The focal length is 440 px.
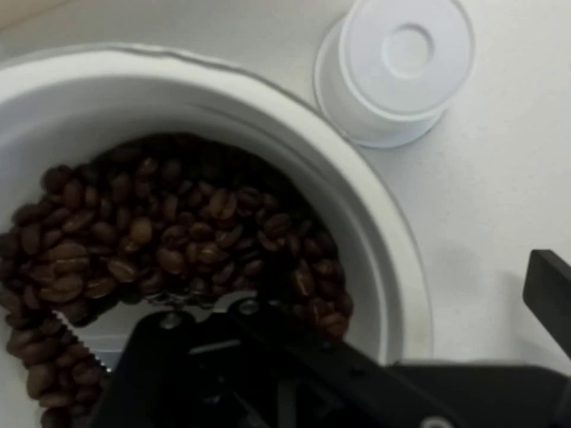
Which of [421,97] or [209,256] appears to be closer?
[421,97]

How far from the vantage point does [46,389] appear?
16.1 centimetres

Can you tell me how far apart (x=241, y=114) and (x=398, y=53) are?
4.7cm

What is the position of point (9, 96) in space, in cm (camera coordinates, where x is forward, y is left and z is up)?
(11.6, 6.8, 2.9)

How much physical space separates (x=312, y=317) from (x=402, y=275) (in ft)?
0.132

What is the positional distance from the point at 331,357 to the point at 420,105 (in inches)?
2.92

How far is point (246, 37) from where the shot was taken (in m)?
0.163

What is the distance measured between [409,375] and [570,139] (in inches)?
5.09

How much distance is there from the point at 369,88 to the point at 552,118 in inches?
3.50

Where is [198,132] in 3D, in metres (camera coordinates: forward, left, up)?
(0.140, 0.027, 0.026)

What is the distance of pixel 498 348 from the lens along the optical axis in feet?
0.569

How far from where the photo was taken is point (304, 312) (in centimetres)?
14.6

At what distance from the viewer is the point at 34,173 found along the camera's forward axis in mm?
148

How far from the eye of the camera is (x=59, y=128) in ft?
0.440

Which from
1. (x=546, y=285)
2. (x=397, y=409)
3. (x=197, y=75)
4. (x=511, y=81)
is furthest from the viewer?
(x=511, y=81)

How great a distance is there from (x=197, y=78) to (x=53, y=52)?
36 millimetres

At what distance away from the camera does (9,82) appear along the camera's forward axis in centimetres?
11.5

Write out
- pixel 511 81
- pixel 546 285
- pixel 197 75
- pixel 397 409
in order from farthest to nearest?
1. pixel 511 81
2. pixel 546 285
3. pixel 197 75
4. pixel 397 409

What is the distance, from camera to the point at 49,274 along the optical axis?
15.5cm

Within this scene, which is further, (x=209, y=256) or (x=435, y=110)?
(x=209, y=256)

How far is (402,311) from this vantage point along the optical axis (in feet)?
0.384

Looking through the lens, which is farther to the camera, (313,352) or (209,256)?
(209,256)

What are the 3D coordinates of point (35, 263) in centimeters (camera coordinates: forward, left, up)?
(15.6, 8.4, -1.7)
